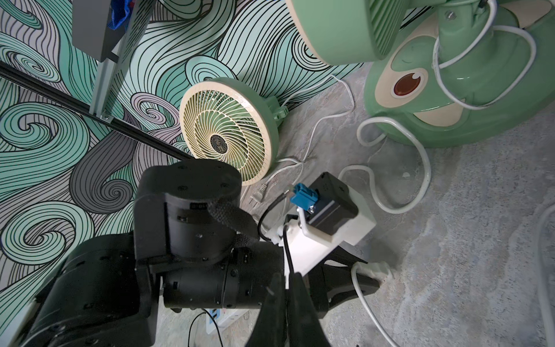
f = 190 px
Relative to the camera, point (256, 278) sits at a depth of 0.176 metres.
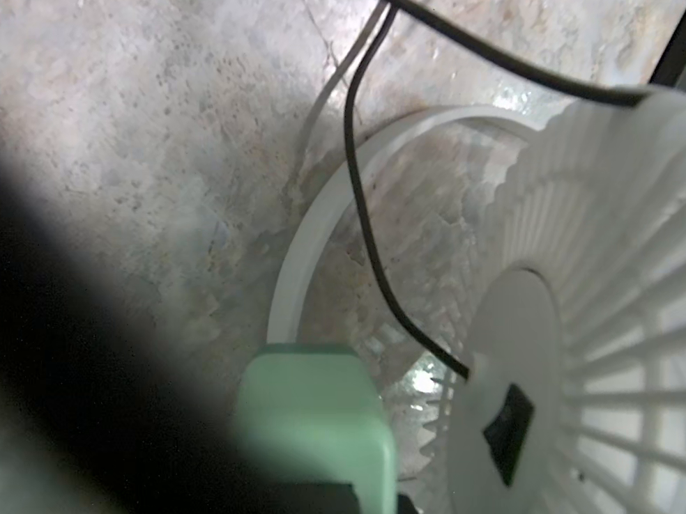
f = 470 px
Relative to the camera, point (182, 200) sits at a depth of 0.117 metres.
